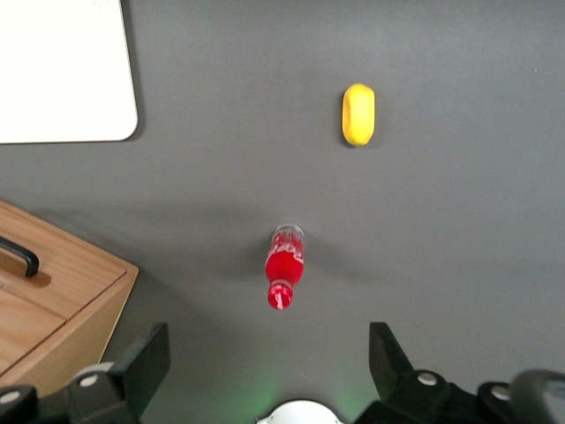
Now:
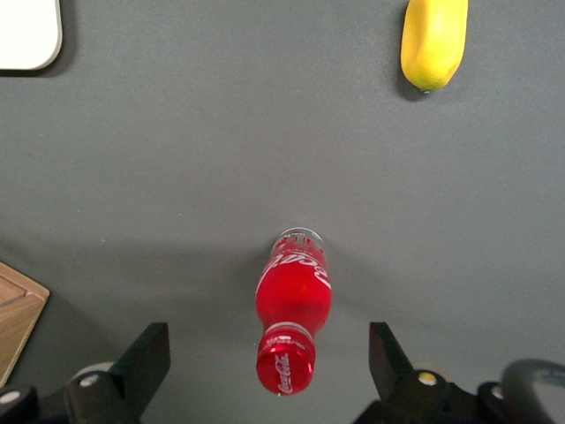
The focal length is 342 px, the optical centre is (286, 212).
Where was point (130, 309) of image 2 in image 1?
[188, 276]
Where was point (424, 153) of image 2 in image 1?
[359, 177]
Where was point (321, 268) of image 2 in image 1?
[298, 251]
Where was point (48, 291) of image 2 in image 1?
[138, 268]
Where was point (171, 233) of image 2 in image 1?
[211, 231]
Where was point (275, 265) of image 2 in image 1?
[274, 252]
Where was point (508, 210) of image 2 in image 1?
[411, 208]
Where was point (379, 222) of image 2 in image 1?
[335, 218]
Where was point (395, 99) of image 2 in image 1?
[341, 147]
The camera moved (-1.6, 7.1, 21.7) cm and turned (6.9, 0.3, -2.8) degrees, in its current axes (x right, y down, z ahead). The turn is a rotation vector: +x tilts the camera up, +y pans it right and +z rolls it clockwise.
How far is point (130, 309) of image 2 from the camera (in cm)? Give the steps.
Match in image 1: (188, 276)
Lens distortion: small
With the camera's turn undone = (188, 276) rotated by (-6.9, -0.3, 2.8) degrees = (179, 315)
Disparity in x = 179 − 130 = 49 px
Pixels from centre = 179 − 286 = -107 px
Depth = (focal length × move right − pixels from centre × move ahead) ÷ disparity = (342 × (-1.6) − (-107) × 21.7) ÷ 49 = (-547.2 − (-2321.9)) ÷ 49 = 1774.7 ÷ 49 = 36.2 cm
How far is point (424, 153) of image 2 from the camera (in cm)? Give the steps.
Match in image 1: (359, 177)
Lens distortion: small
With the camera's turn undone = (359, 177) rotated by (-6.9, -0.3, 2.8) degrees = (357, 222)
Disparity in y = 222 − 153 = 69 px
Pixels from centre = 222 − 212 = 10 px
Depth = (focal length × move down − pixels from centre × move ahead) ÷ disparity = (342 × 7.1 − 10 × 21.7) ÷ 69 = (2428.2 − 217) ÷ 69 = 2211.2 ÷ 69 = 32.0 cm
